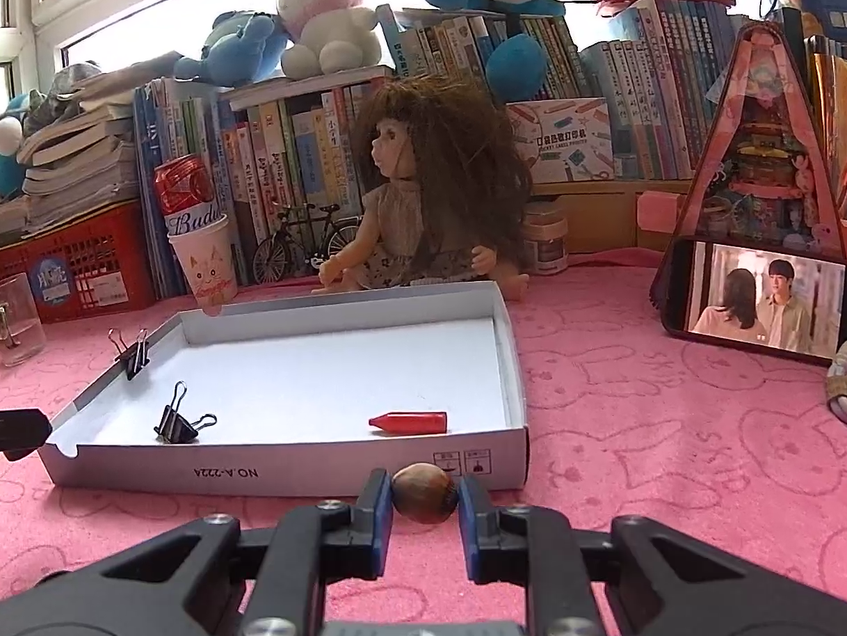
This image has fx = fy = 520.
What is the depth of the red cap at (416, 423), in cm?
30.7
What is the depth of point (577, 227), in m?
0.554
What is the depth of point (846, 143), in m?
0.419
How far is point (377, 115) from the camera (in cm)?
46.8
